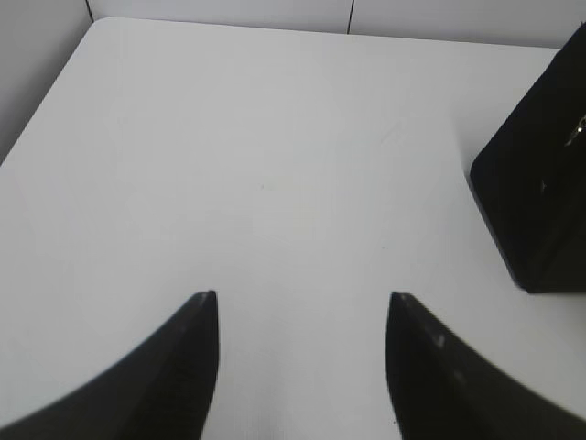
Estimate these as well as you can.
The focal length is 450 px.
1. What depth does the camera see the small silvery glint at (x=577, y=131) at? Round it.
32 centimeters, roughly.
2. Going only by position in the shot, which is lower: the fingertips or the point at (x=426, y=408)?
In the shot, the point at (x=426, y=408) appears lower than the fingertips.
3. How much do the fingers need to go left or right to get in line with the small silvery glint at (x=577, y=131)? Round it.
Just about 20 centimeters to the right.
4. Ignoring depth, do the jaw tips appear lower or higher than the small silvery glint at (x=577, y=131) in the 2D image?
In the 2D image, the jaw tips appear lower than the small silvery glint at (x=577, y=131).
